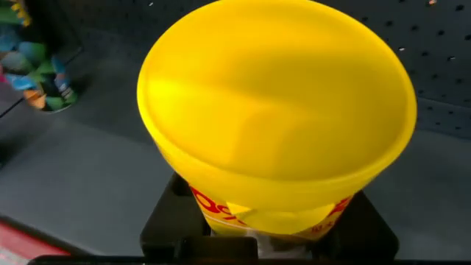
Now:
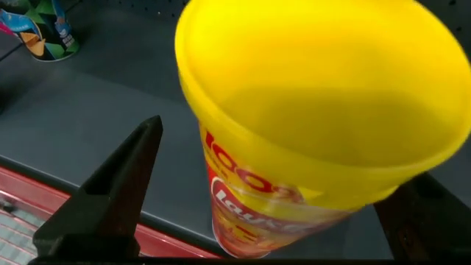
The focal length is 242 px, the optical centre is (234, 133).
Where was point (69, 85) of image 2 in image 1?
[67, 136]
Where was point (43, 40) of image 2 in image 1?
[43, 95]
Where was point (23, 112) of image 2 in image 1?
[22, 166]
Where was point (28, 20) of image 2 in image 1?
[30, 80]
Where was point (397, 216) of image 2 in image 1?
on the gripper
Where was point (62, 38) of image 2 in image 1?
[61, 92]
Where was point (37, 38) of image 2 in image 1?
[38, 94]
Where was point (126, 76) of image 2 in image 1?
[121, 124]
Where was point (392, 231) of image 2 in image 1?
on the gripper
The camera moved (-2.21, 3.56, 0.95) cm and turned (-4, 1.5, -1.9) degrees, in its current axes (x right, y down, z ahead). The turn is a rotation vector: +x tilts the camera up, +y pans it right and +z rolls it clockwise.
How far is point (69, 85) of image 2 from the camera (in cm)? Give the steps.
Match in image 1: (67, 136)
Lens distortion: small
Without the rotation = (67, 136) rotated by (4, -1.5, 1.9) degrees = (57, 113)
Disparity in y = 113 - 85 = 28 px
Pixels from centre = 113 - 133 = -20 px
Depth = (focal length × move down - pixels from centre × move ahead) / disparity = (242 × 3.56 - (-20) × 0.95) / 28 = (861.52 - (-19)) / 28 = 880.52 / 28 = 31.4 cm
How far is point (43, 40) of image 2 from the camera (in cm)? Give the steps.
Match in image 1: (43, 95)
Lens distortion: small
Without the rotation = (43, 95) rotated by (4, -1.5, 1.9) degrees = (31, 70)
Disparity in y = 70 - 40 = 30 px
Pixels from centre = 70 - 133 = -63 px
Depth = (focal length × move down - pixels from centre × move ahead) / disparity = (242 × 3.56 - (-63) × 0.95) / 30 = (861.52 - (-59.85)) / 30 = 921.37 / 30 = 30.7 cm
